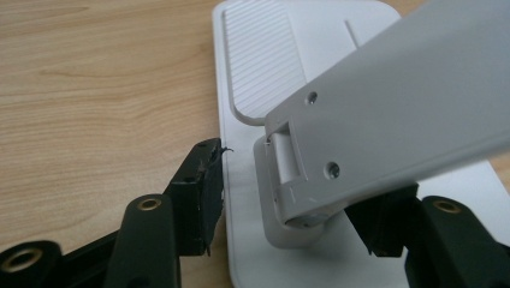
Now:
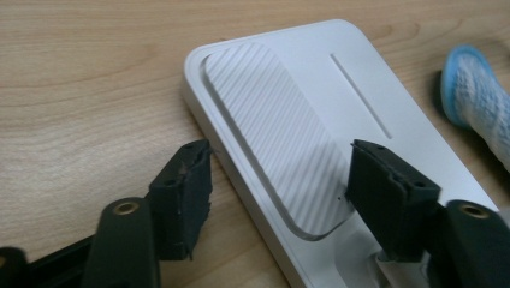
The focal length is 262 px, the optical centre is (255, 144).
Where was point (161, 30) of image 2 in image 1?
[211, 33]
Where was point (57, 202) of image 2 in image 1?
[130, 145]
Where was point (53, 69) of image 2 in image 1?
[138, 64]
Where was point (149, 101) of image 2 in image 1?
[198, 81]
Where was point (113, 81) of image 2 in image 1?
[174, 69]
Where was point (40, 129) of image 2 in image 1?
[126, 100]
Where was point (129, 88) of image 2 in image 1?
[184, 73]
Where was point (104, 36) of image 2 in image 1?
[171, 41]
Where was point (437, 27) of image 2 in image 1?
out of view
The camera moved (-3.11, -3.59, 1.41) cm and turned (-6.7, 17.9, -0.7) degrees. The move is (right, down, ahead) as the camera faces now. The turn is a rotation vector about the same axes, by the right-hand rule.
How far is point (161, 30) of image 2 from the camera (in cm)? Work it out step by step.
In image 1: (211, 33)
Lens distortion: small
With the camera's turn undone = (211, 33) rotated by (6.7, -17.9, 0.7) degrees = (115, -22)
Disparity in y = -22 - 30 = -52 px
Pixels from centre = -22 - 144 = -166 px
Depth = (focal length * move down - pixels from centre * move ahead) / disparity = (262 * (-3.59) - (-166) * 1.41) / (-52) = (-940.58 - (-234.06)) / (-52) = -706.52 / (-52) = 13.6 cm
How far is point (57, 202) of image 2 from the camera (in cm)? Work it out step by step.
In image 1: (130, 145)
Lens distortion: small
With the camera's turn undone = (130, 145) rotated by (6.7, -17.9, 0.7) degrees = (6, 108)
Disparity in y = 108 - 202 = -94 px
Pixels from centre = 108 - 144 = -36 px
Depth = (focal length * move down - pixels from centre * move ahead) / disparity = (262 * (-3.59) - (-36) * 1.41) / (-94) = (-940.58 - (-50.76)) / (-94) = -889.82 / (-94) = 9.5 cm
